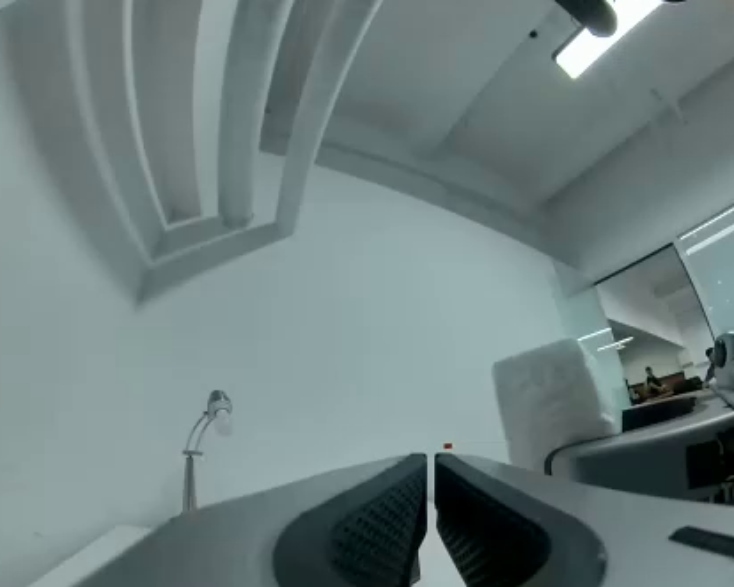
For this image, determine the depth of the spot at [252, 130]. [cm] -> That's 79.5 centimetres.
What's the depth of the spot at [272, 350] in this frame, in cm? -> Around 95.7 centimetres.
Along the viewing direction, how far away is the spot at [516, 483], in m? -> The spot at [516, 483] sits about 0.058 metres away.
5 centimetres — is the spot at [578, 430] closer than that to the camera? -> no
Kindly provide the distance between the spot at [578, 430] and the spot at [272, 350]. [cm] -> My estimate is 98.1 centimetres.
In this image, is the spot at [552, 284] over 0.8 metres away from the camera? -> yes
